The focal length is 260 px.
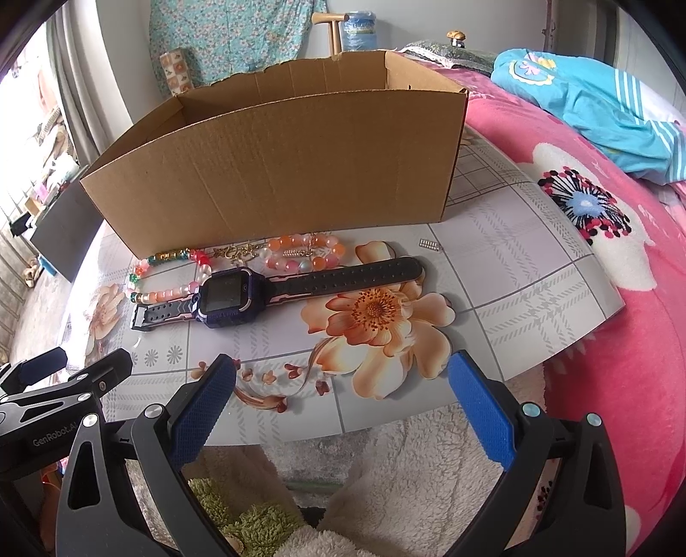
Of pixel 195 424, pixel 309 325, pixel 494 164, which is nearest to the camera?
pixel 195 424

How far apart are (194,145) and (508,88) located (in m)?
0.701

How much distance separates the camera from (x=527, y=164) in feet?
0.771

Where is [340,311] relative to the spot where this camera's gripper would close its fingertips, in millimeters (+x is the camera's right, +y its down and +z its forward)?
(-1, -18, 43)

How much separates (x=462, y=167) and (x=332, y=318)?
0.209 m

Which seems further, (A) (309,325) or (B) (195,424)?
(A) (309,325)

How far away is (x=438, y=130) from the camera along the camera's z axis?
0.442 feet

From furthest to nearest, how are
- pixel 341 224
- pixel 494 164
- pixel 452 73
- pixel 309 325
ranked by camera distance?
pixel 452 73
pixel 494 164
pixel 341 224
pixel 309 325

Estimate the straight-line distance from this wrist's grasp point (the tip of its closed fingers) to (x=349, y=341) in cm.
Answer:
3.1

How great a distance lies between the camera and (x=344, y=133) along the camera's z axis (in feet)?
0.451

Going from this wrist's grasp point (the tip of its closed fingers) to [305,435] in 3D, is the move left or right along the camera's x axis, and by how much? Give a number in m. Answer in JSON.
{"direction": "left", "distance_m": 0.020}

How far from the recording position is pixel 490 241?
0.611 feet

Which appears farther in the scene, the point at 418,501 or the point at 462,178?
the point at 462,178

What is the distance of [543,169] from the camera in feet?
0.723

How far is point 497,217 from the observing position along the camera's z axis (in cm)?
19.5

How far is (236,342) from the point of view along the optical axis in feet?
0.543

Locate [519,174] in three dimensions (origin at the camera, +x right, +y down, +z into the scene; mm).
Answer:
(190, -116, 214)

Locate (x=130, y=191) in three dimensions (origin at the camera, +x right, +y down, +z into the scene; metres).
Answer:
(-0.164, -0.072, 0.149)

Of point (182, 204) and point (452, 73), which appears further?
point (452, 73)

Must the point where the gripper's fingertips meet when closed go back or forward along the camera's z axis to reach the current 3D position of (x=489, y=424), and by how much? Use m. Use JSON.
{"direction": "back", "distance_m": 0.063}

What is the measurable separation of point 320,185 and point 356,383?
0.129 meters

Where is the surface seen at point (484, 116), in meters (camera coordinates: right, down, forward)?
(0.220, -0.256, 0.298)

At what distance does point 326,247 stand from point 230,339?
0.099 m

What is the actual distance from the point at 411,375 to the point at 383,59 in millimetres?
351

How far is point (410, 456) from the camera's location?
0.552ft

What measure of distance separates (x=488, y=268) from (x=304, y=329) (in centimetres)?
14.1

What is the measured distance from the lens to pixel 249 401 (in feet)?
0.467
